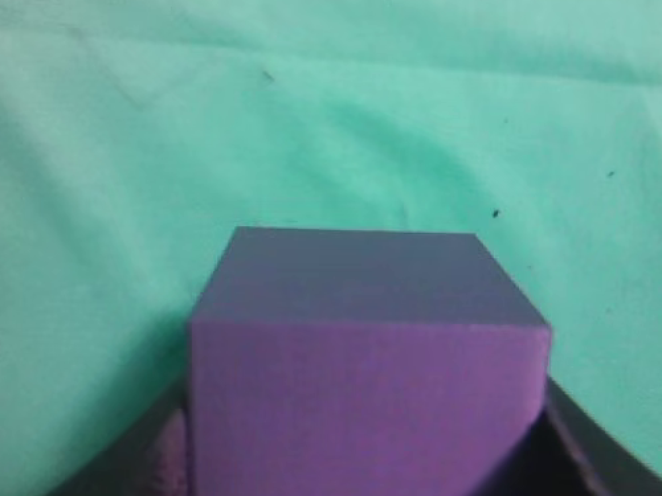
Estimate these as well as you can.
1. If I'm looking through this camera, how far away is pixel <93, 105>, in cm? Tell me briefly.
The camera sees pixel <93, 105> at a depth of 21.1 centimetres.
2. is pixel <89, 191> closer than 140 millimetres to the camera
No.
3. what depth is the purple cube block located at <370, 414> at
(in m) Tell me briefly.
Measured from the camera, the purple cube block located at <370, 414> is 0.100 metres away.
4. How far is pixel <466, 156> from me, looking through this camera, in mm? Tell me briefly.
The estimated depth of pixel <466, 156> from the camera is 216 millimetres.
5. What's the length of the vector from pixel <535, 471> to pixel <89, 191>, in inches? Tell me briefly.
The distance separating pixel <535, 471> and pixel <89, 191> is roughly 6.6 inches.
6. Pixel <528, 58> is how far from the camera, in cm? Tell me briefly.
The camera is separated from pixel <528, 58> by 21.0 centimetres.
